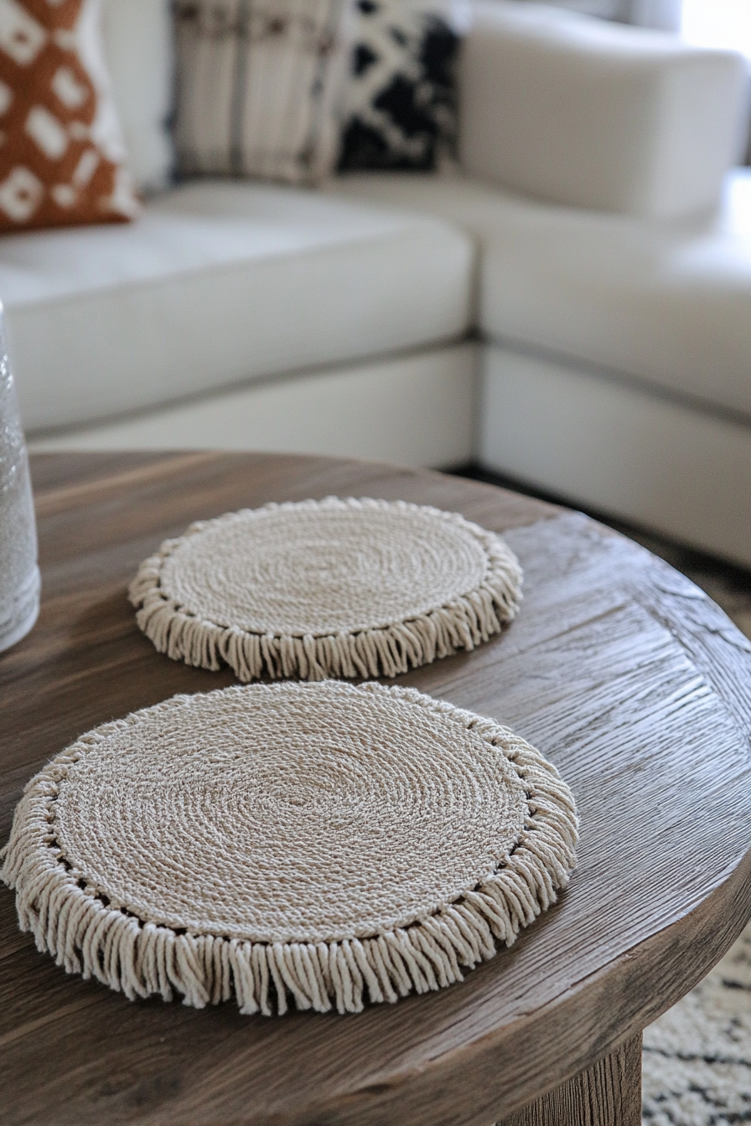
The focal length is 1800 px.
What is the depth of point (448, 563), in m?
1.203
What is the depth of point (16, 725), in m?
1.059
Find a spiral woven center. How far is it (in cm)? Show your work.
Location: (289, 813)
Endpoints: (56, 820), (526, 806)
Size in pixels = √((526 − 56)² + (820 − 806)²) = 470 px
Real size ≈ 25.0 cm
Distance from the camera = focal length × real size ÷ size in pixels = 1800 × 25.0 ÷ 470 = 95.7 cm
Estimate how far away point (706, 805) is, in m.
0.986
